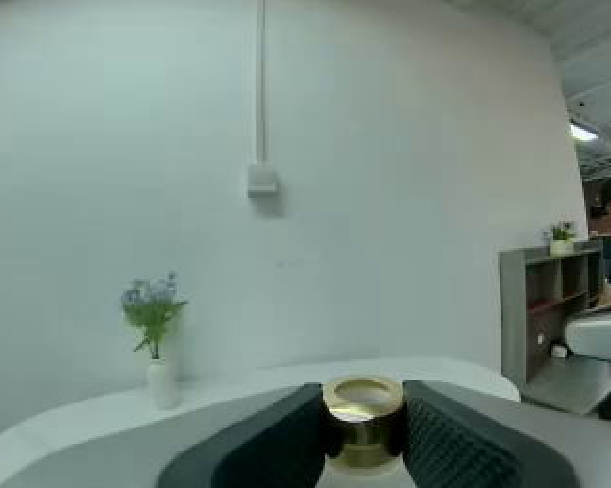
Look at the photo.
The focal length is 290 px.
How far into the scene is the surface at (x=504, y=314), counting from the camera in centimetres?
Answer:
Around 101.9 cm.
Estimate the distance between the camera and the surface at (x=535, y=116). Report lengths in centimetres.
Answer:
117.9 cm.
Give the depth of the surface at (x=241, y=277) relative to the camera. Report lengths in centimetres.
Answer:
The camera is 84.2 cm from the surface at (x=241, y=277).
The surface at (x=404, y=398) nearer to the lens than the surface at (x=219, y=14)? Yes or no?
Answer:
yes
